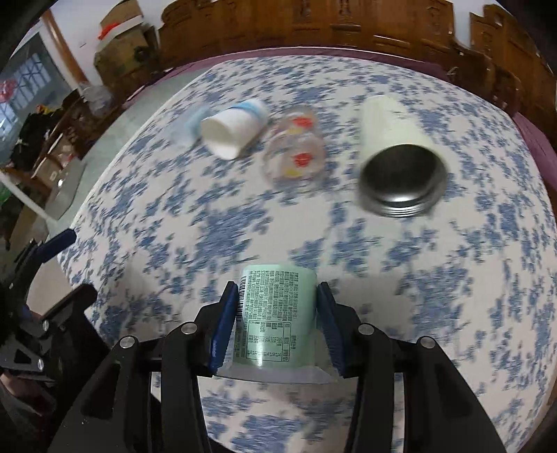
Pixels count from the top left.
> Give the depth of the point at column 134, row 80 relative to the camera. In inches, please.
approximately 43.5 inches
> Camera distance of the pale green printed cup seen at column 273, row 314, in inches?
approximately 3.9 inches
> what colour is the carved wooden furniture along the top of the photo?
It's brown.
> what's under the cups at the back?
The cups are on a blue and white floral cloth.
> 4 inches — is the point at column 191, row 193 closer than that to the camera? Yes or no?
no
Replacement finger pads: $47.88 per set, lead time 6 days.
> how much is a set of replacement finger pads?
$47.88 per set
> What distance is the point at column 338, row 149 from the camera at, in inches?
approximately 10.1 inches
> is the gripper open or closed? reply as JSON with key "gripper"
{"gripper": "closed"}
